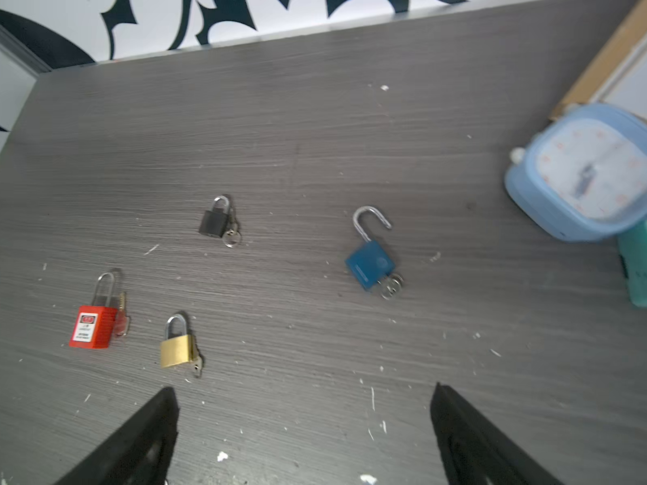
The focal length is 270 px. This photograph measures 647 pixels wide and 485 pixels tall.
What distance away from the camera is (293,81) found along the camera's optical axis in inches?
15.37

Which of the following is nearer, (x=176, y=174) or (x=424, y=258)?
(x=424, y=258)

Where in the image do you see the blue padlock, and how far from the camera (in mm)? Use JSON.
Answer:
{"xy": [368, 264], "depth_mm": 270}

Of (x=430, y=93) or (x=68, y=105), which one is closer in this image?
(x=430, y=93)

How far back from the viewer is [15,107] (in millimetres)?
546

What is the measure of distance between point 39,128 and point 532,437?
2.718 feet

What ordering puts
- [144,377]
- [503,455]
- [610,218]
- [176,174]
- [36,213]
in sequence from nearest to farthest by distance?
[503,455], [610,218], [144,377], [176,174], [36,213]

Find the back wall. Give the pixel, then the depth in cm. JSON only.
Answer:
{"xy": [272, 17], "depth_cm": 44.2}

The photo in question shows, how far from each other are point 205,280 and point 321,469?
0.215 m

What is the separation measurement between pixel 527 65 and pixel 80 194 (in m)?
0.631

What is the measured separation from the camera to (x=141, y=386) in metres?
0.291

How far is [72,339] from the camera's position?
303 millimetres

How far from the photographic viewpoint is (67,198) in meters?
0.412

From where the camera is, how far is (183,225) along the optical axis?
34.8 centimetres

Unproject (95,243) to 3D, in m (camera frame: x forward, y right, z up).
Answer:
(0.370, -0.328, 0.000)

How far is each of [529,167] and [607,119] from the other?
0.069 m

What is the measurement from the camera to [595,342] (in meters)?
0.231

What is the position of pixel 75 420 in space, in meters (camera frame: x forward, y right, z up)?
(0.294, -0.287, -0.192)

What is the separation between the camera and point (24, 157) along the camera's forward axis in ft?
1.546

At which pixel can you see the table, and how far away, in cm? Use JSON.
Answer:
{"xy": [314, 125], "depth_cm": 35.7}
